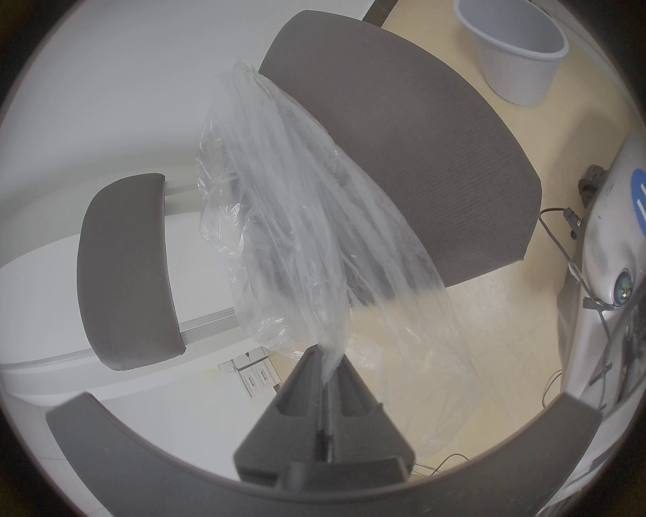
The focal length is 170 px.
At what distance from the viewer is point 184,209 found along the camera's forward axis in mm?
337

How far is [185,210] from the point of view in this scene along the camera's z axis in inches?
13.36

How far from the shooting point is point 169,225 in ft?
1.084

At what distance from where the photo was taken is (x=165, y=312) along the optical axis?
225 mm

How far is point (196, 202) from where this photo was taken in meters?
0.351

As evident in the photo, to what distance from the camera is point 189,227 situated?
1.202 feet
